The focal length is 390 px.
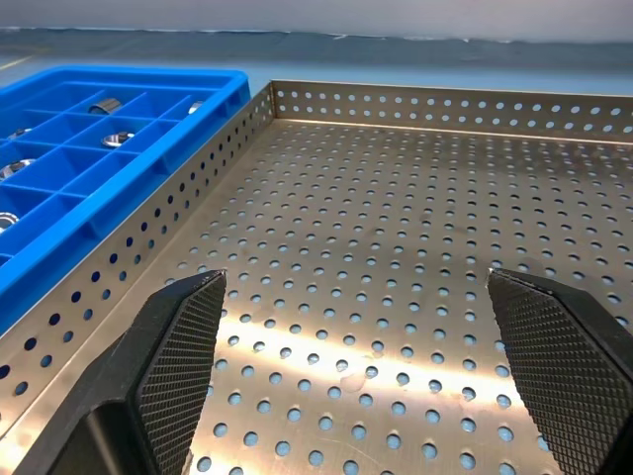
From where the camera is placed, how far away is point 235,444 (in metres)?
0.183

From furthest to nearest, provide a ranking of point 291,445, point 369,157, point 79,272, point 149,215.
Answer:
1. point 369,157
2. point 149,215
3. point 79,272
4. point 291,445

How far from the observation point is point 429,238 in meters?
0.284

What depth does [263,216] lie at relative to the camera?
314 mm

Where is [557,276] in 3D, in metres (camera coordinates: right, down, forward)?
(0.158, 0.025, 0.249)

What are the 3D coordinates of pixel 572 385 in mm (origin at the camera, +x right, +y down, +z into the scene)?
(47, 27, 70)

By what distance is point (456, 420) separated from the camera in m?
0.184

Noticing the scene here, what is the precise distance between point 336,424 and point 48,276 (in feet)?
0.549

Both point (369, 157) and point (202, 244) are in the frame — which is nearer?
point (202, 244)

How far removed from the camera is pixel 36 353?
201 millimetres

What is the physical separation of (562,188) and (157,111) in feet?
1.325

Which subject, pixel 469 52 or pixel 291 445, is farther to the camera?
pixel 469 52

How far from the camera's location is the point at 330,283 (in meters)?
0.255

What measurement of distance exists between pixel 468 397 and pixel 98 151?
332 mm

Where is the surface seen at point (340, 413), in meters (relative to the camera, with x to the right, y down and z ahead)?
(0.014, 0.086, 0.191)

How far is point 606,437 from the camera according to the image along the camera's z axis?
6.3 centimetres

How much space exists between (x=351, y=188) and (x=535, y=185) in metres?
0.154

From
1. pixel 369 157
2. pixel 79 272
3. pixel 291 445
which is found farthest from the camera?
pixel 369 157

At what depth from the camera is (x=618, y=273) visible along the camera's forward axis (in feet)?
0.814

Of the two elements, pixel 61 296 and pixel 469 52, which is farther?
pixel 469 52

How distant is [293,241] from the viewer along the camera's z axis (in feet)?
0.947

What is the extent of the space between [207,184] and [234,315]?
0.138 m

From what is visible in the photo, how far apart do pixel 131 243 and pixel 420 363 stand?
194mm
